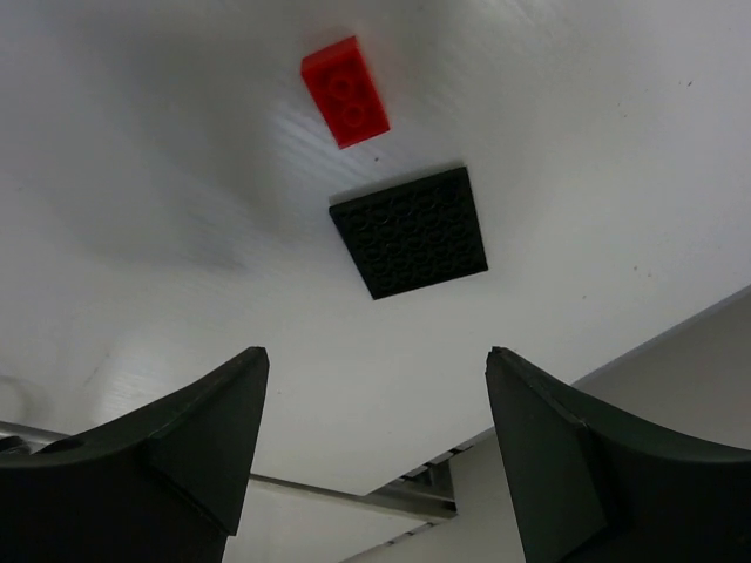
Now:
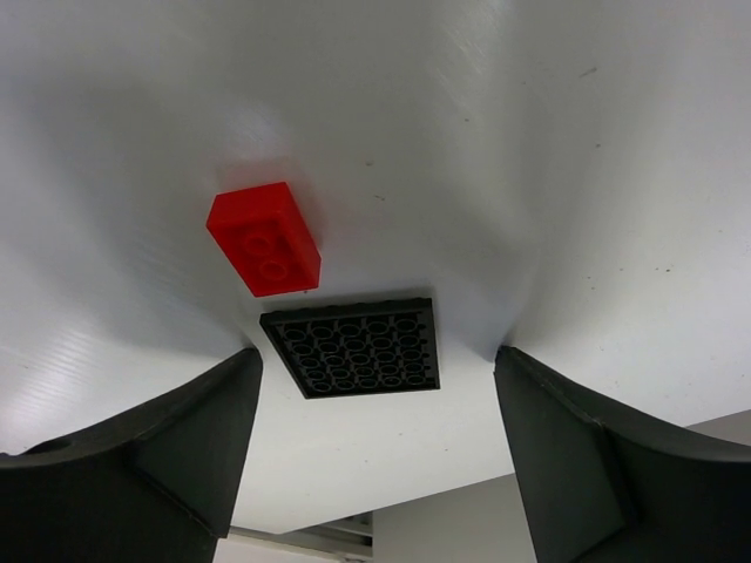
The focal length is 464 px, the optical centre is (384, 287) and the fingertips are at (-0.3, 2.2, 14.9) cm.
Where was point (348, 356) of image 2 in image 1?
[404, 241]
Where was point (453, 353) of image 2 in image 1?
[493, 226]
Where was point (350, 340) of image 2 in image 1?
[404, 222]
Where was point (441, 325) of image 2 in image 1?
[479, 197]
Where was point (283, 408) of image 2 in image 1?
[356, 315]
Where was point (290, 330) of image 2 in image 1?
[354, 217]
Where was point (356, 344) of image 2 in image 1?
[409, 225]
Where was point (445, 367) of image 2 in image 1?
[488, 244]
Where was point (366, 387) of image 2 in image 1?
[424, 277]
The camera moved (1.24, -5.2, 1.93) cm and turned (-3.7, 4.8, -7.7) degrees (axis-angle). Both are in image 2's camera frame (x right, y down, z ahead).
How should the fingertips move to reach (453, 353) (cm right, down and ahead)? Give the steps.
Same point in image 1: (493, 226)
Lens distortion: small
With the camera's turn undone = (493, 226) rotated by (3.7, -4.8, 7.7) degrees = (463, 209)
Shift in y = 209 - 353 = -144 px
Pixels from centre = 209 - 287 = -78 px
Depth = (focal length * move down - pixels from centre * move ahead) / shift = (464 * (-5.2) - (-78) * 1.93) / (-144) = (-2412.8 - (-150.54)) / (-144) = -2262.26 / (-144) = 15.7 cm
Right of the camera = (x - centre x) * depth / focal length = (453 - 384) * 15.7 / 464 = 2.3 cm
Down from the camera = (y - centre y) * depth / focal length = (353 - 287) * 15.7 / 464 = 2.2 cm
Offset = (right, down, depth) - fingertips = (2.3, 2.2, 15.7) - (-0.3, 2.2, 14.9) = (2.6, 0.0, 0.8) cm
Would closing now pinch that exact spot? maybe
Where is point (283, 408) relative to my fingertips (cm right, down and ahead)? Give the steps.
Same point in image 1: (356, 315)
Lens distortion: small
With the camera's turn undone = (356, 315) rotated by (3.7, -4.8, 7.7) degrees = (315, 279)
Shift in y = 279 - 408 = -129 px
Pixels from centre = 279 - 287 = -8 px
Depth = (focal length * move down - pixels from centre * move ahead) / shift = (464 * (-5.2) - (-8) * 1.93) / (-129) = (-2412.8 - (-15.44)) / (-129) = -2397.36 / (-129) = 18.6 cm
Right of the camera = (x - centre x) * depth / focal length = (283 - 384) * 18.6 / 464 = -4.0 cm
Down from the camera = (y - centre y) * depth / focal length = (408 - 287) * 18.6 / 464 = 4.9 cm
Offset = (right, down, depth) - fingertips = (-4.0, 4.9, 18.6) - (-0.3, 2.2, 14.9) = (-3.7, 2.7, 3.7) cm
Would closing now pinch that exact spot? no
